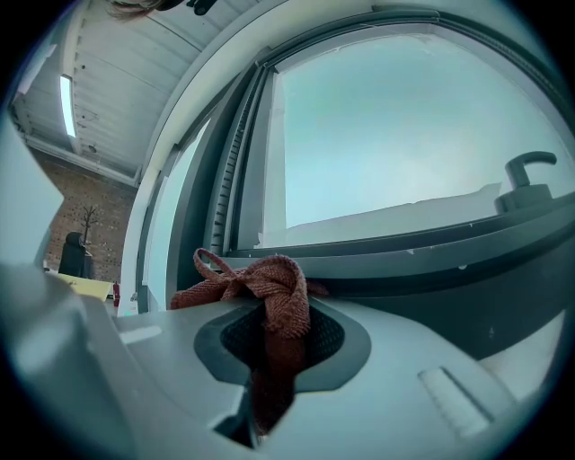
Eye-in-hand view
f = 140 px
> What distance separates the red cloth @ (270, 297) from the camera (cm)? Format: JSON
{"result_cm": 7.5}
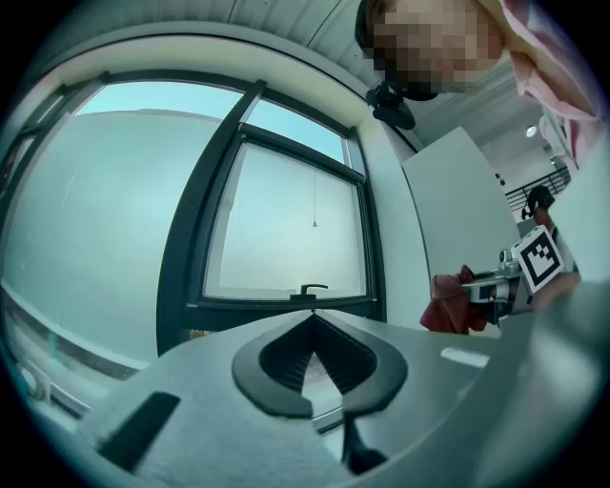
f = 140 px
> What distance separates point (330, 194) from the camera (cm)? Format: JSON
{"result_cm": 87.7}
